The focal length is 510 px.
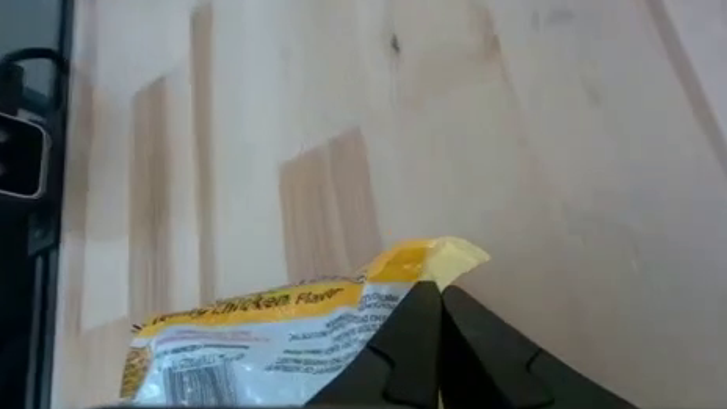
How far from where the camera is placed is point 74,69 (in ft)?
0.992

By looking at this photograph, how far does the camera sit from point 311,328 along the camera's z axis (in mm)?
125

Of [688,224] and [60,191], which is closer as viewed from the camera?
[688,224]

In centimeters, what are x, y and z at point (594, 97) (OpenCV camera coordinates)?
(6.3, -2.9, 13.7)

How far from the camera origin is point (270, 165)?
0.198 meters

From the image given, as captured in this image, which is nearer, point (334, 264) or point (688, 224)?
point (688, 224)

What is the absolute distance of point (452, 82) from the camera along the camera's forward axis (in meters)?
0.163

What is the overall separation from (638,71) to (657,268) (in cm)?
5.3

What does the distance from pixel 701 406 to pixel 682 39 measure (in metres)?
0.090

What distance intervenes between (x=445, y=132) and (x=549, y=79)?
0.034 metres

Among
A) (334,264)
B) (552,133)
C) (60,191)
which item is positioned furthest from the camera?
(60,191)

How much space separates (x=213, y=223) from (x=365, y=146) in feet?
0.240

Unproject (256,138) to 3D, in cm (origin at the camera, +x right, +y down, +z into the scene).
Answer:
(-4.2, -2.6, 20.5)

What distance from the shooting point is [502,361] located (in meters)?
0.068

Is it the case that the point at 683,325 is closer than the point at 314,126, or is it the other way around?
the point at 683,325

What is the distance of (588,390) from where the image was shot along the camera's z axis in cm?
6.0

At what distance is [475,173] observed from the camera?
150 millimetres

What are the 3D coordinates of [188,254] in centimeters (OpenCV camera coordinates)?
(-7.0, 2.0, 21.0)

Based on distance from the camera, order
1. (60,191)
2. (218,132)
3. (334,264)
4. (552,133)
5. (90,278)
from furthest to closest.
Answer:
(60,191)
(90,278)
(218,132)
(334,264)
(552,133)

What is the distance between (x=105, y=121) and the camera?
0.269 metres

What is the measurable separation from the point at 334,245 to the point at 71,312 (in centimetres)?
15.1

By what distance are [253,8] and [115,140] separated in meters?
0.098

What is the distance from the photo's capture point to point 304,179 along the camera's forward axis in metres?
0.186
